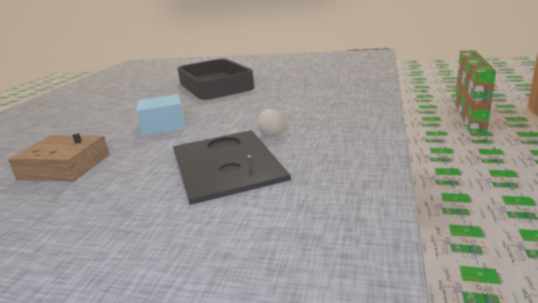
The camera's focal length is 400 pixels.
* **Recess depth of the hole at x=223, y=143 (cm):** 0.5 cm
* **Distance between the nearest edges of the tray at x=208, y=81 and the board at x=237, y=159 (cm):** 24.2 cm
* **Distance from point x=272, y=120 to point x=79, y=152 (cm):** 28.7 cm
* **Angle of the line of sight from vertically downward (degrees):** 65°
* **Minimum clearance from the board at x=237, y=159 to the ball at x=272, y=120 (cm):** 0.8 cm
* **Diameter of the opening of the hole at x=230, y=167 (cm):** 2.9 cm
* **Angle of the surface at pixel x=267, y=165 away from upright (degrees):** 90°
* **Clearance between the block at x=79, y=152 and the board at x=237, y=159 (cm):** 10.5 cm
